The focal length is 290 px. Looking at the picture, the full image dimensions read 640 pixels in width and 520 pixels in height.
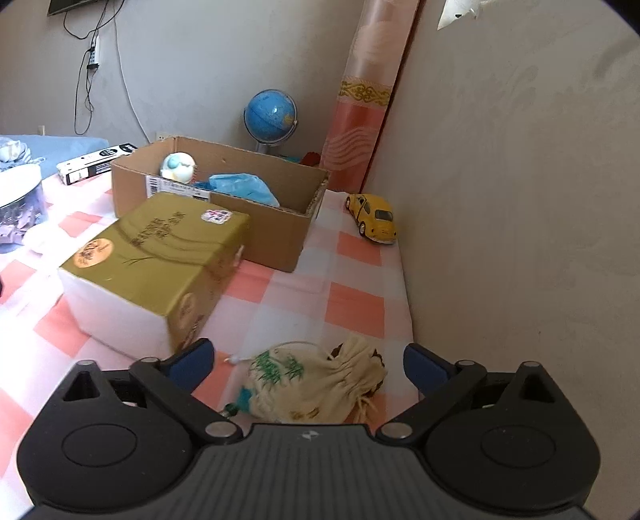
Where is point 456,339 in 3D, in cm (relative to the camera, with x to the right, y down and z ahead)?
(10.7, 4.7, 19.5)

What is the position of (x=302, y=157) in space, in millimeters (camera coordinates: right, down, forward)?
(-29, -513, 1240)

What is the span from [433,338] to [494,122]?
195 mm

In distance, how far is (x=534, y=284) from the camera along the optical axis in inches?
5.08

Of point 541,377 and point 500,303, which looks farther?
point 500,303

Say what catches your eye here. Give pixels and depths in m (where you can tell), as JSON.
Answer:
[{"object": "cream drawstring pouch", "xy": [320, 385]}, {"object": "yellow toy car", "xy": [374, 218], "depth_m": 0.375}]

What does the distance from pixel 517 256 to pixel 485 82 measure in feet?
0.66

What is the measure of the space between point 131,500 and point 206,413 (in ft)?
0.10

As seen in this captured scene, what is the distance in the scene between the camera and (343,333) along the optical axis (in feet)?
0.80

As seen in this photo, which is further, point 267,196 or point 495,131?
point 267,196

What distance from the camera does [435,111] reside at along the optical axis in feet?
1.17

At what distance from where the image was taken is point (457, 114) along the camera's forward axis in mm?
277

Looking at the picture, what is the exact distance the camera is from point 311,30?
0.91 metres

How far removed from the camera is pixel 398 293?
1.009 feet

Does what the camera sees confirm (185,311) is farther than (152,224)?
No

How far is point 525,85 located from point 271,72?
3.869ft

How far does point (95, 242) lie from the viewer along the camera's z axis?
169mm

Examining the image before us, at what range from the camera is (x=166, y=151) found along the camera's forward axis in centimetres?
35.1
